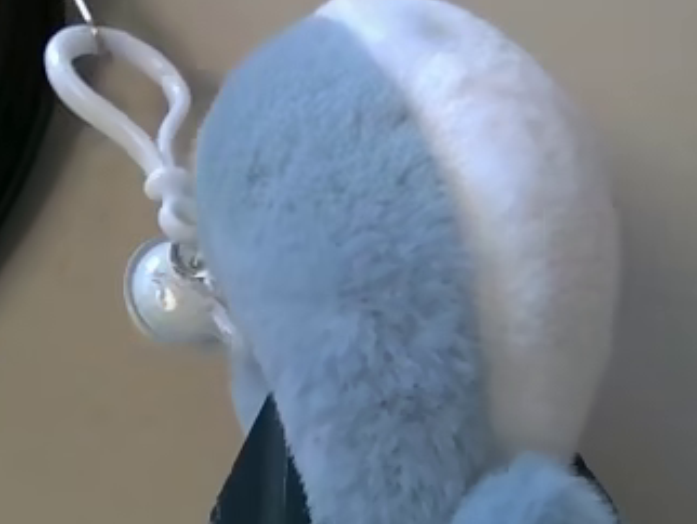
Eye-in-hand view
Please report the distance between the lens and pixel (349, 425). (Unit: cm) Looks like 8.1 cm.
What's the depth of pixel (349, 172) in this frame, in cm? It's about 8.7 cm away.
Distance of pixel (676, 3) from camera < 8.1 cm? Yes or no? no
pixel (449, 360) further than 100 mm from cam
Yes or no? no
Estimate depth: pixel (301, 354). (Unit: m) Its depth is about 0.085 m.
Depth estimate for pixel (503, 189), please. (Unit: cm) The camera is 8.3 cm from pixel (503, 189).
